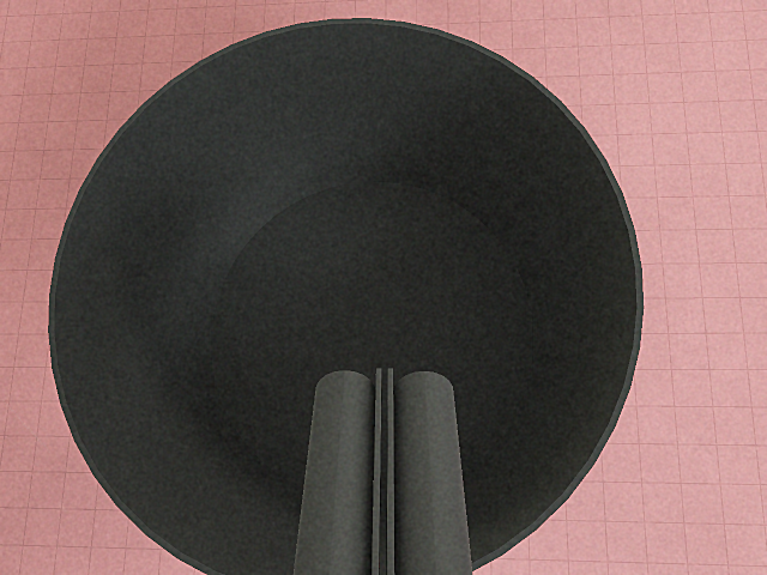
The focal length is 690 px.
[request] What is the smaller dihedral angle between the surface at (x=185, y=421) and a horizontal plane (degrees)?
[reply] 71 deg
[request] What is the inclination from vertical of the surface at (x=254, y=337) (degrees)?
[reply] 90 deg
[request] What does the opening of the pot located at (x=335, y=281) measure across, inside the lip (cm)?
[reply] 10.5 cm
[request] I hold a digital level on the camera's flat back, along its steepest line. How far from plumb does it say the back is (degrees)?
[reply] 76 deg
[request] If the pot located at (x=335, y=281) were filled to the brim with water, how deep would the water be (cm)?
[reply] 5.5 cm
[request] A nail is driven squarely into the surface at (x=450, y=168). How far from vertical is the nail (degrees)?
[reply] 70 deg
